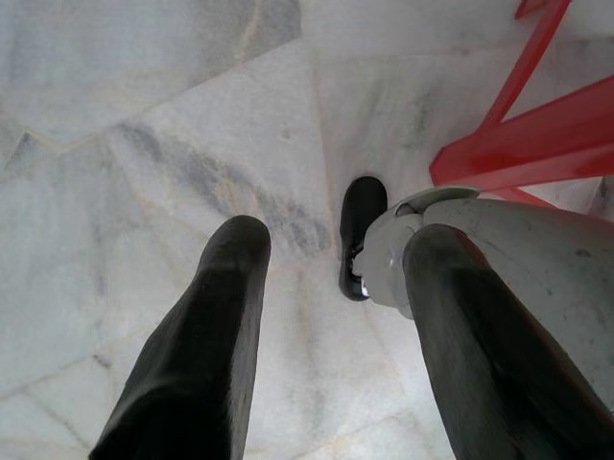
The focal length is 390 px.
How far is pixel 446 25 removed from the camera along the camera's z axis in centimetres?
62.1

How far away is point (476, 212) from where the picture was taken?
22.2 centimetres

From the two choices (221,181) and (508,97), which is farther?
(221,181)

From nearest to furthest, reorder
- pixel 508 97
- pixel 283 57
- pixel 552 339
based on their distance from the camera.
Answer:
1. pixel 552 339
2. pixel 508 97
3. pixel 283 57

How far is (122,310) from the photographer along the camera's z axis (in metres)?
0.665

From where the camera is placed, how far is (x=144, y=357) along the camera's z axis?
0.061 m

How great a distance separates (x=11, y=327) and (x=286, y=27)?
2.259ft

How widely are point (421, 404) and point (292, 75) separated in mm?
593

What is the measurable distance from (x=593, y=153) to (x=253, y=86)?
48.1 centimetres

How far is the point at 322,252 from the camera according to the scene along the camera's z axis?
64.6 cm

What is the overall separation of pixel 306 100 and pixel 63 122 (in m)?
0.405

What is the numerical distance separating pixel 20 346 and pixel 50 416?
5.29 inches

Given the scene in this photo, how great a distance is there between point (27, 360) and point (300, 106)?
2.104 feet

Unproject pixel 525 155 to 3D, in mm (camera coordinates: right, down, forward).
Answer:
(227, -78, 409)

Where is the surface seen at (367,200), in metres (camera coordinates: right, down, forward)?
(0.091, -0.046, 0.618)

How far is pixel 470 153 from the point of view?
518 millimetres

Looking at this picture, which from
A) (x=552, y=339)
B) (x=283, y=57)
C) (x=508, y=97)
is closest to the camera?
(x=552, y=339)

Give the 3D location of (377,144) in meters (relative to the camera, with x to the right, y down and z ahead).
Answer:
(0.109, -0.139, 0.634)

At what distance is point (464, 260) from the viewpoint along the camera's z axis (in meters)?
0.082

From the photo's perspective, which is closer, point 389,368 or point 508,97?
point 508,97

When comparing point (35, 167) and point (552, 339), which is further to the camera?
point (35, 167)

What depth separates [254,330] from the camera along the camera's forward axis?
3.32 inches

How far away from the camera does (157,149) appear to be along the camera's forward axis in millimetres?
643
